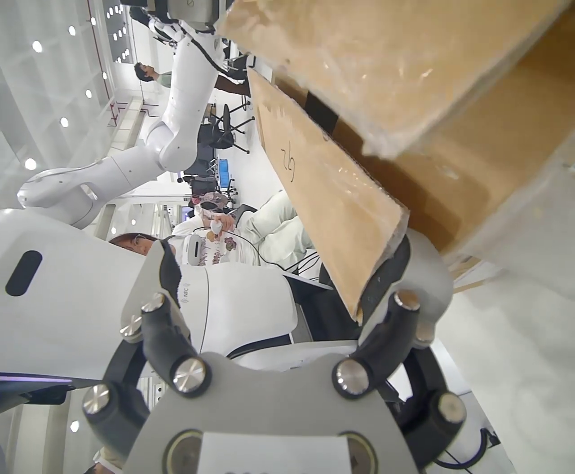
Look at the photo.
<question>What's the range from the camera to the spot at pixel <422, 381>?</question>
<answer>Roughly 67 millimeters.</answer>
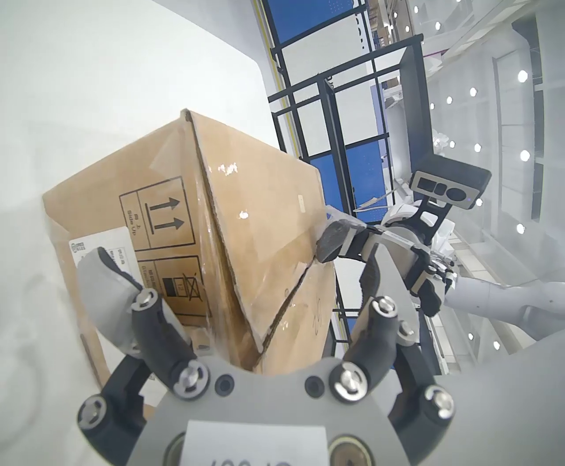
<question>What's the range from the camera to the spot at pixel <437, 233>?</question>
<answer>Roughly 297 millimeters.</answer>
